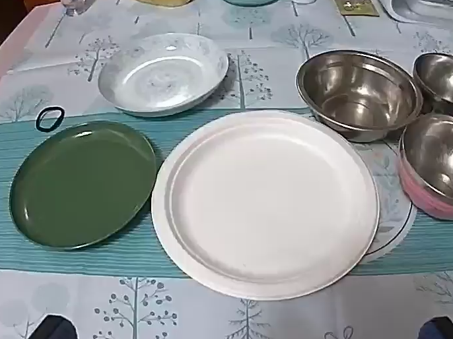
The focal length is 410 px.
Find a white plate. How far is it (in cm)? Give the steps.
Position in the image: (266, 204)
Edges: (151, 205), (379, 205)
Apparent size = 379 - 151 = 228 px
Real size: about 23.0 cm
Depth = focal length * real size / apparent size = 410 * 23.0 / 228 = 41.4 cm
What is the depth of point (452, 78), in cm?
47.0
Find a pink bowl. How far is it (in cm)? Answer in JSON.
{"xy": [438, 209], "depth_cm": 35.4}
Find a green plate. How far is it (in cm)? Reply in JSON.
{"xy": [84, 184], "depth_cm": 42.6}
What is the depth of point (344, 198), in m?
0.413
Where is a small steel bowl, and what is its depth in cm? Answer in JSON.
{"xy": [452, 84], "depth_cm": 47.1}
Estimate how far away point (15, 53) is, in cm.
61.4
